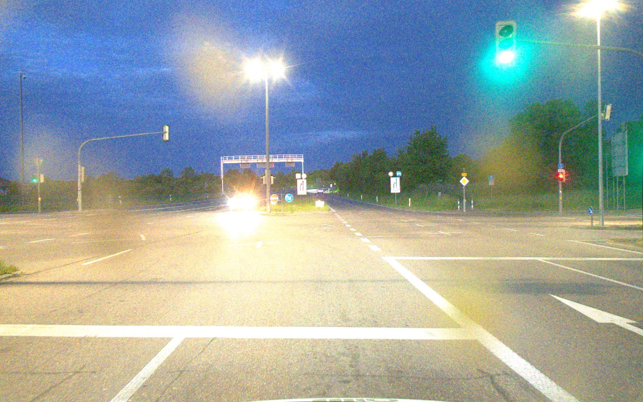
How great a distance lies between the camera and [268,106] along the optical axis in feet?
143

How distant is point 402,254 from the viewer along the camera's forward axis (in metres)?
14.5

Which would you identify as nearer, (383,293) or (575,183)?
(383,293)

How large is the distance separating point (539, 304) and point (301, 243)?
10597mm

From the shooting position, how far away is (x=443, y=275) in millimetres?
10565

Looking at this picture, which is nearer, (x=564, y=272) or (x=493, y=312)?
(x=493, y=312)

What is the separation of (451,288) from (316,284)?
2305 mm

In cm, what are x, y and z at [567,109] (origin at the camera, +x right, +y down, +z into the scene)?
(2516, -884, 5651)

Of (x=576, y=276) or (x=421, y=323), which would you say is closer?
(x=421, y=323)

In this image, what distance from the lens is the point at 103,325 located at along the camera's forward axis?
649 centimetres

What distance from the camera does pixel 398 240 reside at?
750 inches

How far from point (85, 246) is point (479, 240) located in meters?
13.1

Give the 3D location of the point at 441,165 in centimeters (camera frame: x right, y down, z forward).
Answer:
(1456, -395, 6885)

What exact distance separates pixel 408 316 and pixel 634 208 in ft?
133

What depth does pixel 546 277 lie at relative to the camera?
1045 cm

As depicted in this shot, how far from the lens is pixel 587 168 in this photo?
54566 millimetres

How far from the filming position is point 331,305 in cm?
767

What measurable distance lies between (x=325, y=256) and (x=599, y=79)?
19850 mm

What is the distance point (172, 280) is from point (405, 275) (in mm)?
4378

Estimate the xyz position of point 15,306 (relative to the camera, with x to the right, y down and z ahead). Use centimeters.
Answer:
(-432, 144, 751)

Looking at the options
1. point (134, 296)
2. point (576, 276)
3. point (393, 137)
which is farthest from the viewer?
point (393, 137)

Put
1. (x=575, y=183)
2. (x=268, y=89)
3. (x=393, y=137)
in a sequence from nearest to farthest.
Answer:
1. (x=268, y=89)
2. (x=575, y=183)
3. (x=393, y=137)

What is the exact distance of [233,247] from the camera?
648 inches
